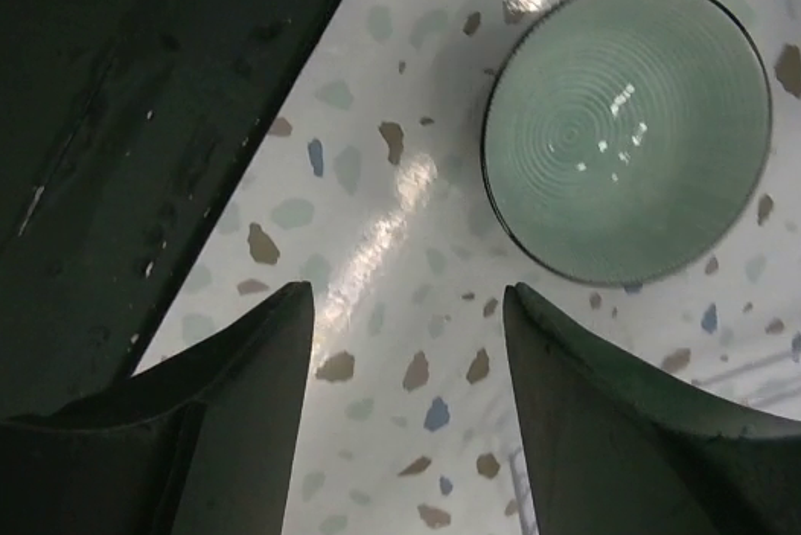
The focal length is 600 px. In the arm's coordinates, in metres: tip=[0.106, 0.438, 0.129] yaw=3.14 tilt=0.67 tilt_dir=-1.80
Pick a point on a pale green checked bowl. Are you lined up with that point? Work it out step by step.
Pale green checked bowl: pixel (628, 124)
Where the gripper would land if it went straight down: (360, 203)
Error right in the image ≈ 0.124 m
Error up in the image ≈ 0.034 m
Image right, in the arm's axes = (cos(yaw), sin(yaw)) = (cos(3.14), sin(3.14)) = (-1.000, 0.002)
Image up, in the arm's axes = (-sin(yaw), cos(yaw)) = (-0.002, -1.000)
Move = error right × image right + error up × image up = 0.124 × (-1.000, 0.002) + 0.034 × (-0.002, -1.000) = (-0.124, -0.034) m
Target = tip + move = (0.106, 0.438) + (-0.124, -0.034) = (-0.018, 0.404) m
Distance to move = √((-0.124)² + (-0.034)²) = 0.129 m
Lined up (within 0.02 m)? 0.129 ≥ 0.02, so no
